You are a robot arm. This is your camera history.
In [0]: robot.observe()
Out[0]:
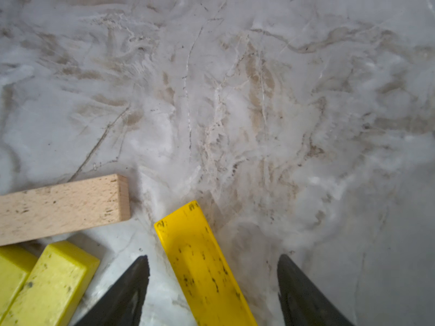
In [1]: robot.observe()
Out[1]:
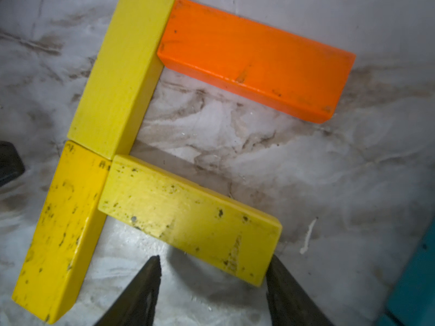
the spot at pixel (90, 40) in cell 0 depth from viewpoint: 15.1 cm
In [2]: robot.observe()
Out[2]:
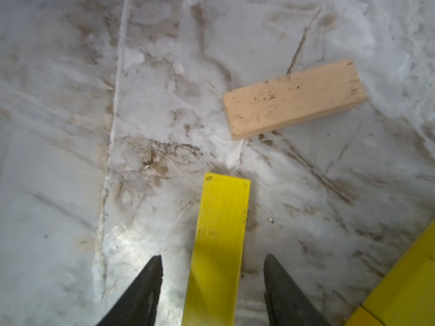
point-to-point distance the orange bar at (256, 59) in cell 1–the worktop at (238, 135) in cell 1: 3.5 cm
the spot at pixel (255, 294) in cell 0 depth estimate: 12.0 cm
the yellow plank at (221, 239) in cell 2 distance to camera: 10.9 cm
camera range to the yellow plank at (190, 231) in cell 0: 11.2 cm
